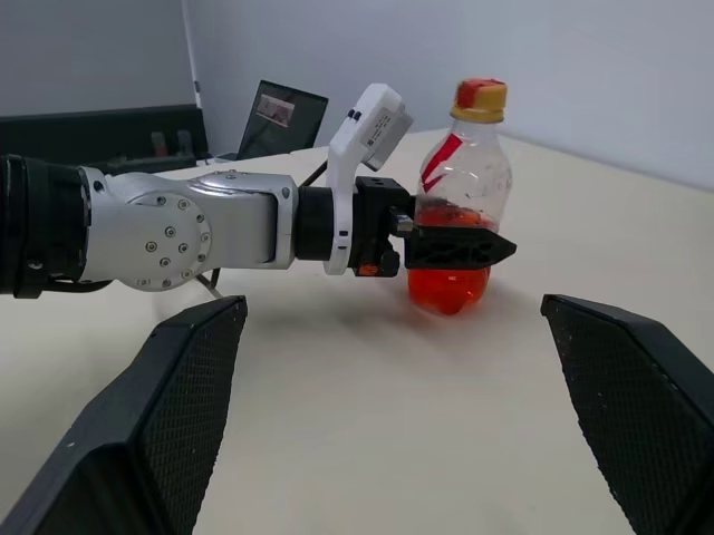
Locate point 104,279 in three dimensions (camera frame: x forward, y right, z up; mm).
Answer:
(231, -130, -7)

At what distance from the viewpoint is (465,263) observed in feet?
0.935

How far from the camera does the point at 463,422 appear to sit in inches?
9.63

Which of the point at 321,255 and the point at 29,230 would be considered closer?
the point at 29,230

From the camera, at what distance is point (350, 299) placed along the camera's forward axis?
0.349 m

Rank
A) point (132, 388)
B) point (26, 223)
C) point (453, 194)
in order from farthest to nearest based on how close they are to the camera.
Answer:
point (453, 194), point (26, 223), point (132, 388)

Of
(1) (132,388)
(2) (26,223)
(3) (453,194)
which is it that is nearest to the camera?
(1) (132,388)

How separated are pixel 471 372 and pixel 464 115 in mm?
160

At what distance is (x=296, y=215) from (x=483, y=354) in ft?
0.506

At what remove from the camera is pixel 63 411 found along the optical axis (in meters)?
0.252

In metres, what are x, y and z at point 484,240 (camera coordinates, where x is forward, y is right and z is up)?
(0.280, 0.085, 0.016)

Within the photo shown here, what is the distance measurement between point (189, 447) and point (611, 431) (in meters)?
0.072

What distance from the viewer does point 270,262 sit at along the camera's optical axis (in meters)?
0.278

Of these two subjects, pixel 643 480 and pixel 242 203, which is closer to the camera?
pixel 643 480

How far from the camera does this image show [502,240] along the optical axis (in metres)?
0.285

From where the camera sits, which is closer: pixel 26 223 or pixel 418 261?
pixel 26 223

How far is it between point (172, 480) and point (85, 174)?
8.11 inches

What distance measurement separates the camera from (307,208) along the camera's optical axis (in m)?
0.268

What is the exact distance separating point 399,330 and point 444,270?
0.175 ft

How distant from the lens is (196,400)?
0.241 feet

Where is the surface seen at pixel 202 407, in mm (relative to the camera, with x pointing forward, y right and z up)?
(75, -25, -24)

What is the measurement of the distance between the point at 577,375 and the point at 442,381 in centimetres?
19.1

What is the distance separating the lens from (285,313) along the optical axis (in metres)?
0.331
